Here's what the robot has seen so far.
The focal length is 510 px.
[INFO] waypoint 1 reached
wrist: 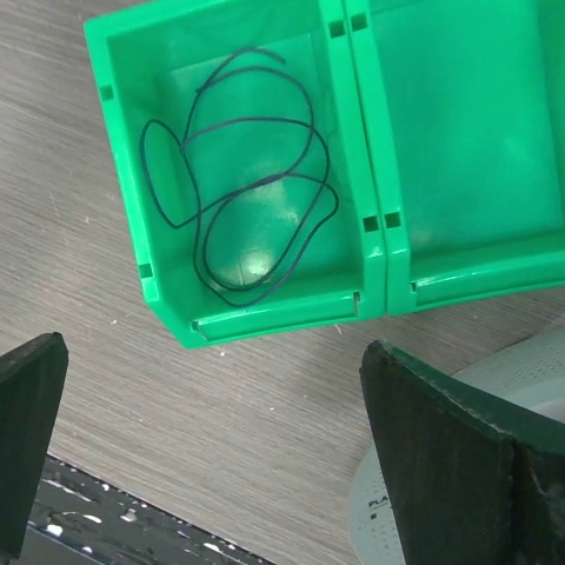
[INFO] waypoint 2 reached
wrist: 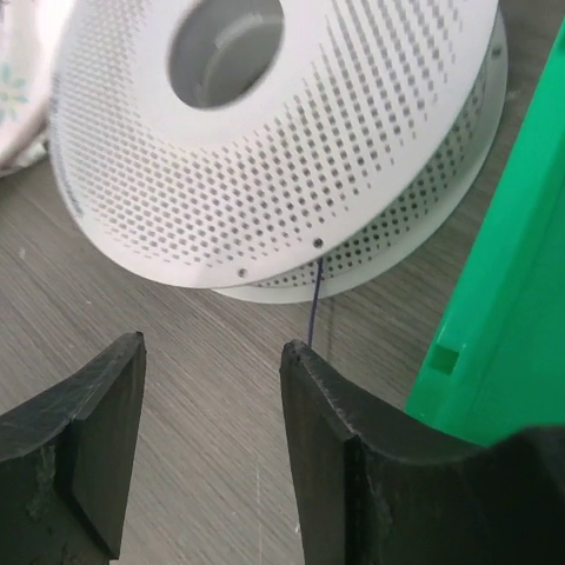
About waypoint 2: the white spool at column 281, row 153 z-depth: 0.183 meters.
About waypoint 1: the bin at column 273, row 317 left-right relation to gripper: Right.
